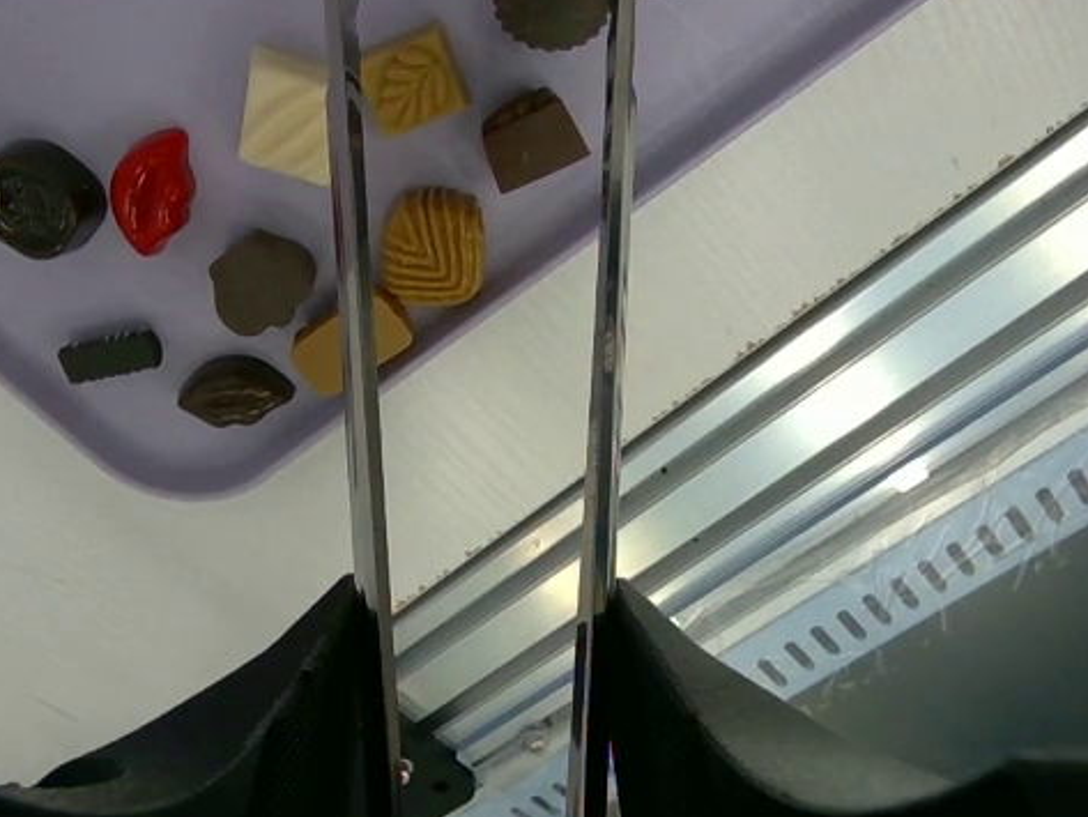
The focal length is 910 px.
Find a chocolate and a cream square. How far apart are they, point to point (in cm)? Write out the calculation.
Chocolate: at (530, 136), depth ≈ 21.2 cm
Cream square: at (284, 125), depth ≈ 21.1 cm
Gap across the image ≈ 5.8 cm
Depth gap = 21.2 - 21.1 = 0.1 cm
Distance = √(gap across the image² + depth gap²) = √(5.8² + 0.1²) = 5.8 cm
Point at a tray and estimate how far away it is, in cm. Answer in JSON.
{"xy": [90, 40], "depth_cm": 21.2}
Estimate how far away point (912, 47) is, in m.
0.222
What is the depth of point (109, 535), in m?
0.292
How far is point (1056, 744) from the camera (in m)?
0.366
